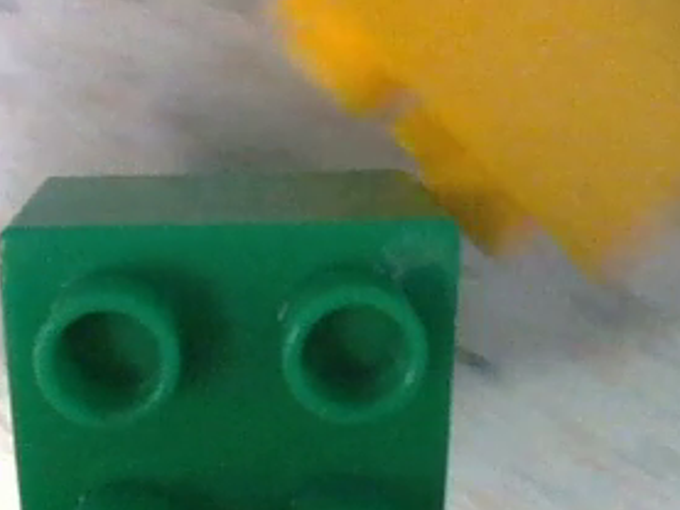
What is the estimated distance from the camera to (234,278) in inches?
2.65

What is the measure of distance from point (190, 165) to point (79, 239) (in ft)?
0.11

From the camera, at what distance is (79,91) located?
9.5 cm

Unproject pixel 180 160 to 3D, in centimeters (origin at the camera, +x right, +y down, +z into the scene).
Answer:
(-1.7, -1.0, 9.9)

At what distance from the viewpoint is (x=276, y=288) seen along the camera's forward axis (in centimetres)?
6.8

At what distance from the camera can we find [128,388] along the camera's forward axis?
68 mm

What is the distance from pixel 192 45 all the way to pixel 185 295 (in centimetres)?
3.7

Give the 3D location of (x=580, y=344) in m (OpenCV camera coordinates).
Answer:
(0.027, 0.010, 0.112)

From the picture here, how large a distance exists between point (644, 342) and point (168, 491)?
64 millimetres

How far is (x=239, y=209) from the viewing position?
71 millimetres

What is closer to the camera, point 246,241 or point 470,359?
point 246,241

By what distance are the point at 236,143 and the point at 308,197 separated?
0.03 m

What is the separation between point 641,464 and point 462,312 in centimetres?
3.1

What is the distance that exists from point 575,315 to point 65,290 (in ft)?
0.21

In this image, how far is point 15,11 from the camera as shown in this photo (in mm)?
92

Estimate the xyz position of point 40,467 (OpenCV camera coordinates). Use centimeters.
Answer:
(-2.2, 1.6, 6.9)

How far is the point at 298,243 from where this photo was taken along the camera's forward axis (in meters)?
0.07

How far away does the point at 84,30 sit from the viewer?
93 millimetres

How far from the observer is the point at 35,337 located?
0.221 feet
